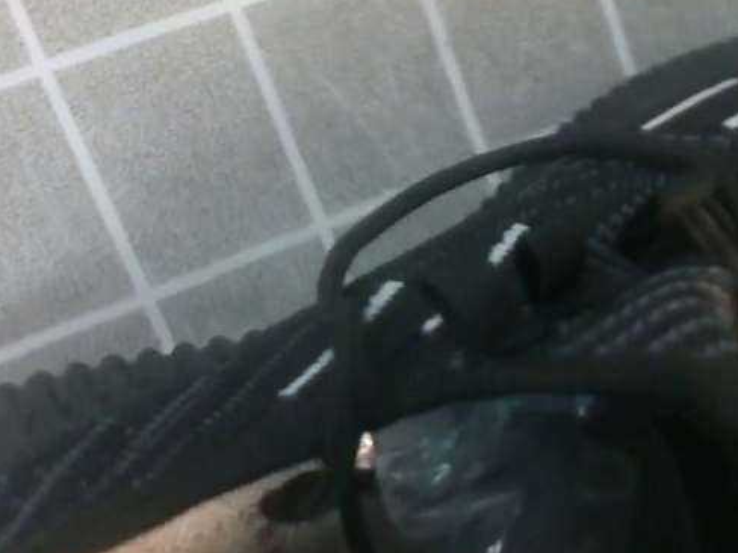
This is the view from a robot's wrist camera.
[INFO] the point at <466, 111> depth value: 20 cm
[INFO] the point at <2, 115> camera distance: 17 cm
[INFO] the point at <71, 59> depth from viewpoint: 18 cm
[INFO] the point at <241, 192> z-depth: 19 cm
[INFO] the point at <247, 80> observed depth: 19 cm
